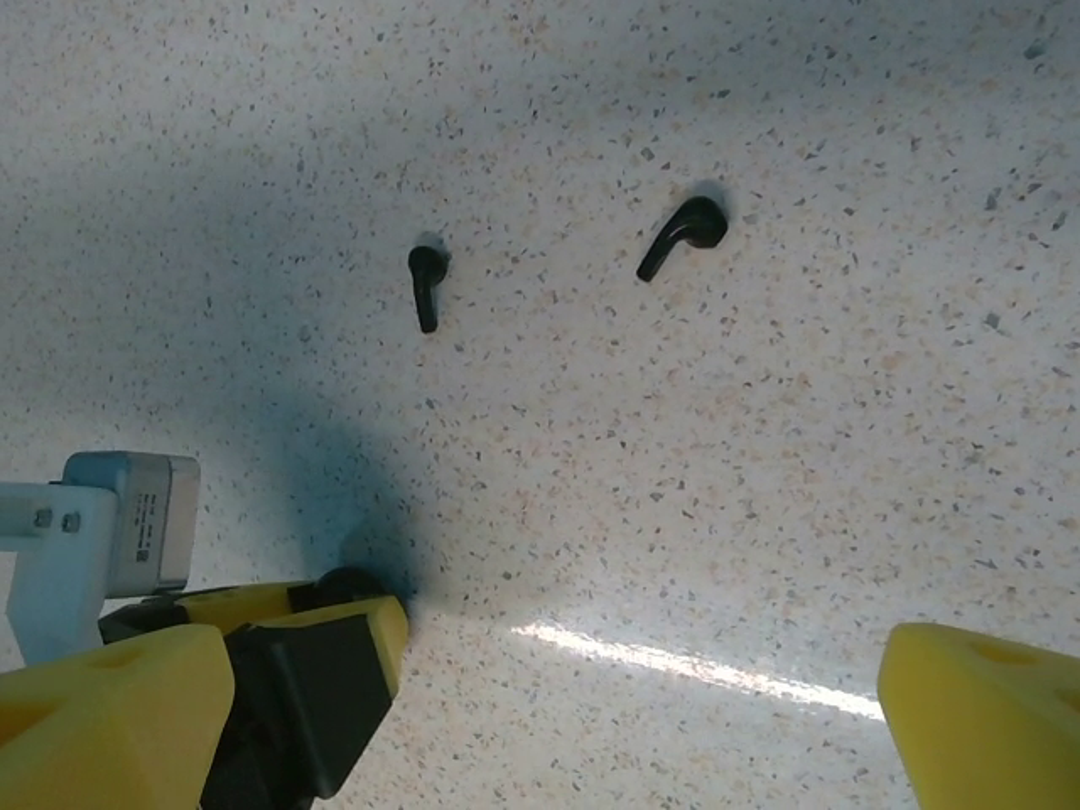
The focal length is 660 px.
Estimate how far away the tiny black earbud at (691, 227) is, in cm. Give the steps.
Real size: about 2.5 cm
Edges: (648, 251), (722, 212)
Size in the image = sqrt((722 - 648)^2 + (251 - 212)^2) = 84 px
Depth = focal length * real size / size in the image = 660 * 2.5 / 84 = 19.6 cm
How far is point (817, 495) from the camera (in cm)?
20.3
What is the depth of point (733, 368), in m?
0.210
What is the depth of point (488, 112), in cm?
23.7
